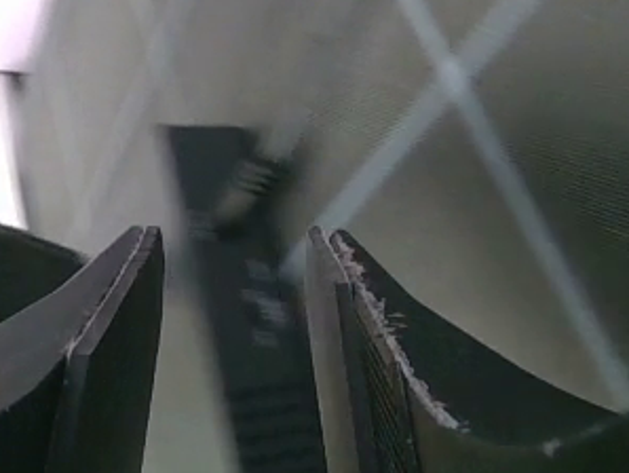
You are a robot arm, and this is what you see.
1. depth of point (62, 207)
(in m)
0.390 m
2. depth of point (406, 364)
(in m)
0.085 m
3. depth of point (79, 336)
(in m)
0.089 m
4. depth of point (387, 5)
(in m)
0.173 m
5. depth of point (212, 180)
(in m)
0.215 m
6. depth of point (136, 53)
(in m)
0.298 m
